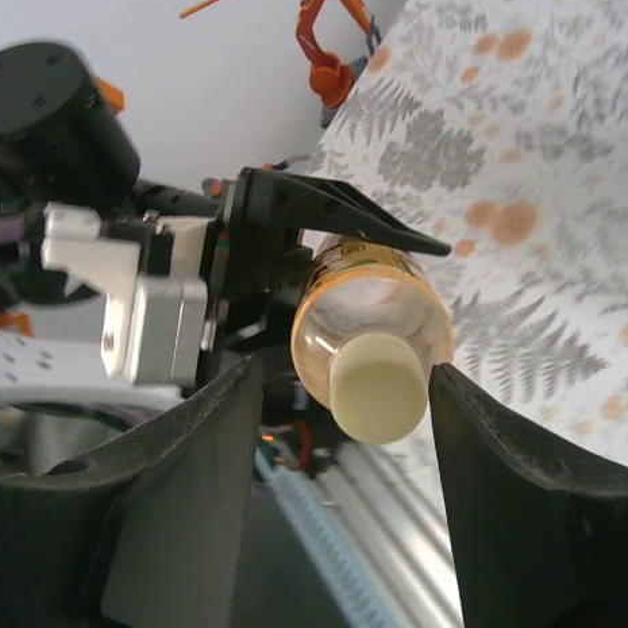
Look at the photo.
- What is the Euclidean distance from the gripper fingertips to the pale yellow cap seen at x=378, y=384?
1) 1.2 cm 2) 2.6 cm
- 1
